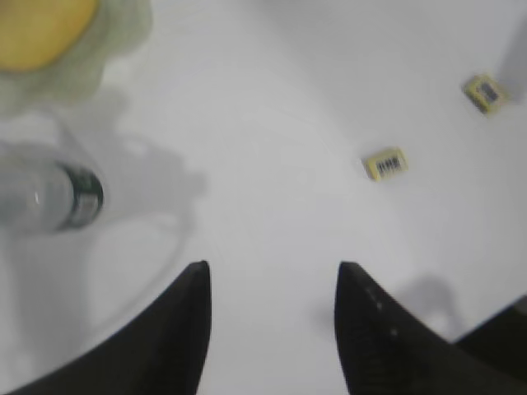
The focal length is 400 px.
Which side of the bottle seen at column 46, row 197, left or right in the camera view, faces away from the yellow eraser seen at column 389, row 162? left
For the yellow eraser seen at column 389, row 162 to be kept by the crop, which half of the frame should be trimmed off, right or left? left
